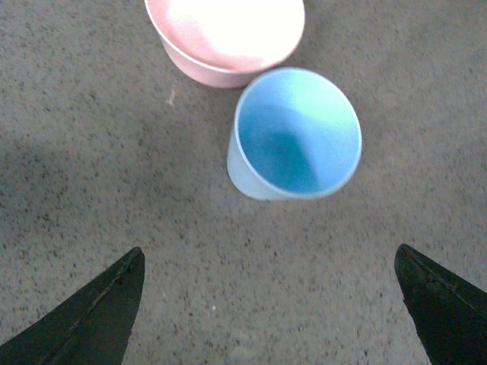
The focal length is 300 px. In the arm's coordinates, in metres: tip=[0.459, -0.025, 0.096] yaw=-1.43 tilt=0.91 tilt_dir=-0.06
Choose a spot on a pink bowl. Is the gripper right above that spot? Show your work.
Pink bowl: pixel (222, 42)
Spot straight below the gripper: (207, 277)
Offset right in the image: about -0.003 m
Offset up in the image: about 0.191 m
Image right, in the arm's axes = (cos(yaw), sin(yaw)) = (cos(-1.43), sin(-1.43)) = (0.140, -0.990)
Image up, in the arm's axes = (-sin(yaw), cos(yaw)) = (0.990, 0.140)
Move = offset right * image right + offset up * image up = -0.003 * (0.140, -0.990) + 0.191 * (0.990, 0.140) = (0.189, 0.030) m
New position = tip + move = (0.459, -0.025) + (0.189, 0.030) = (0.648, 0.005) m
Distance to move = sqrt(0.189^2 + 0.030^2) = 0.191 m
Lined up (within 0.02 m)? 0.191 >= 0.02, so no
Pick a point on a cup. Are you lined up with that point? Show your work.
Cup: pixel (286, 165)
Spot straight below the gripper: (207, 277)
Offset right in the image: about 0.057 m
Offset up in the image: about 0.089 m
Image right, in the arm's axes = (cos(yaw), sin(yaw)) = (cos(-1.43), sin(-1.43)) = (0.140, -0.990)
Image up, in the arm's axes = (-sin(yaw), cos(yaw)) = (0.990, 0.140)
Move = offset right * image right + offset up * image up = 0.057 * (0.140, -0.990) + 0.089 * (0.990, 0.140) = (0.096, -0.044) m
New position = tip + move = (0.459, -0.025) + (0.096, -0.044) = (0.555, -0.069) m
Distance to move = sqrt(0.096^2 + (-0.044)^2) = 0.106 m
Lined up (within 0.02 m)? 0.106 >= 0.02, so no
